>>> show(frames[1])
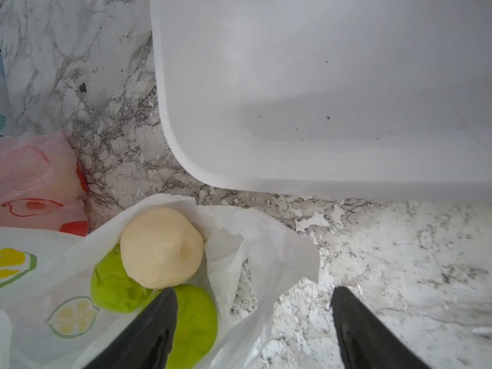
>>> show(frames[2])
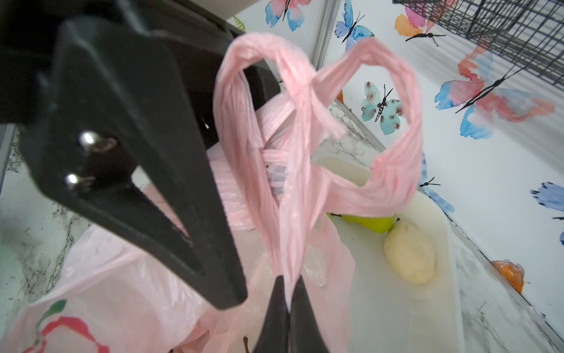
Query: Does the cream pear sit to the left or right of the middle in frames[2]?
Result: right
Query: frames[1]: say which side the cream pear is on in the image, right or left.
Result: left
